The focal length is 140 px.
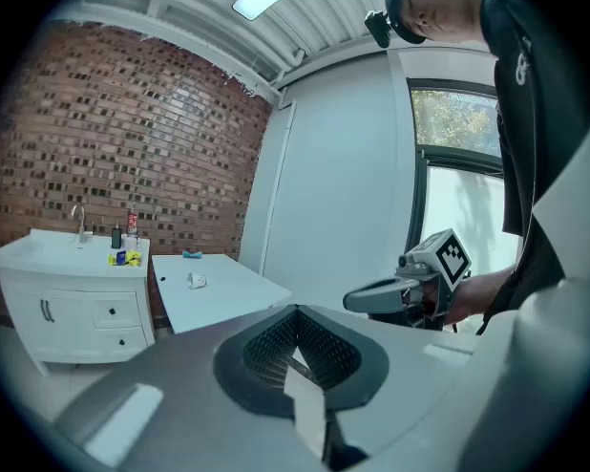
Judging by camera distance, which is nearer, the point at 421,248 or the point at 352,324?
the point at 352,324

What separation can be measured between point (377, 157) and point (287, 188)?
2.256 feet

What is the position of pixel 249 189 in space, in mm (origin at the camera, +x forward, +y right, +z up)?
(1442, -476, 487)

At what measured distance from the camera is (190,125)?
33.33 inches

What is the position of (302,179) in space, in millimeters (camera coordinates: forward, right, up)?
(1047, 53, 431)

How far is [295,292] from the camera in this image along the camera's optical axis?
40.10 inches

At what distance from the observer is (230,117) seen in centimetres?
107.2

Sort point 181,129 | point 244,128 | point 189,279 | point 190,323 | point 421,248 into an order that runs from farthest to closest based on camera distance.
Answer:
point 244,128
point 181,129
point 189,279
point 190,323
point 421,248

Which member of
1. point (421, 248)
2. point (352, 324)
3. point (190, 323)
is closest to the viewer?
point (352, 324)

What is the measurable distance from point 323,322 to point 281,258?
1056 mm

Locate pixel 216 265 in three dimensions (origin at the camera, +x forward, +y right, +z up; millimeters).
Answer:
(944, -559, -207)

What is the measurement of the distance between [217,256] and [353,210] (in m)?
1.11

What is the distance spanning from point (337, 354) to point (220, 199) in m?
1.42

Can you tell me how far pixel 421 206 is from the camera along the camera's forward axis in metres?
0.72

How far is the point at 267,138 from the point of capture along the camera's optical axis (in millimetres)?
1364

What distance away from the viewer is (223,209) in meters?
1.27

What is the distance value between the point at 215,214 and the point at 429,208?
1667mm

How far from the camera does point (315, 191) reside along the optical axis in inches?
38.21

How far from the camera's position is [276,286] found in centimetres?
85.2

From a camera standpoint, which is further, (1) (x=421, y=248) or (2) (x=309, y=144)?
(2) (x=309, y=144)

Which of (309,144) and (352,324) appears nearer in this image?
(352,324)

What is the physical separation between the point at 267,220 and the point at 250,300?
0.73 meters

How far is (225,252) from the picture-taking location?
1.37 metres
